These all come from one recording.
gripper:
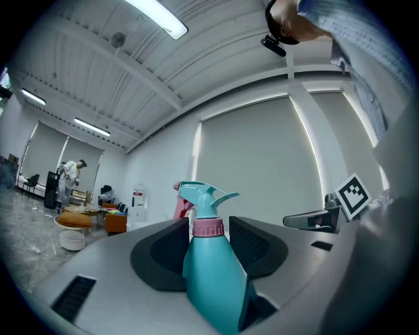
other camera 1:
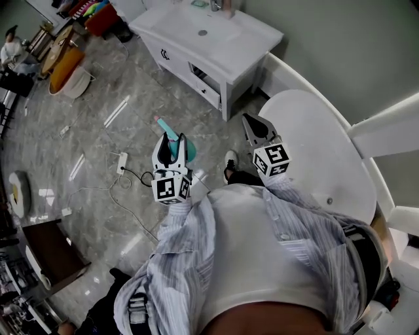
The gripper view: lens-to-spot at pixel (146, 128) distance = 2.5 metres
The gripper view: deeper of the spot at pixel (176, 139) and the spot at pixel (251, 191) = the spot at pixel (176, 139)
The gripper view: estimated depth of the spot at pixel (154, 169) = 1.9 metres
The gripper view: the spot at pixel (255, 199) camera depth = 1.0 metres
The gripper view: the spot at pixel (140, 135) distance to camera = 2.7 metres
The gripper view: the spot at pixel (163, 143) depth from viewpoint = 2.1 metres
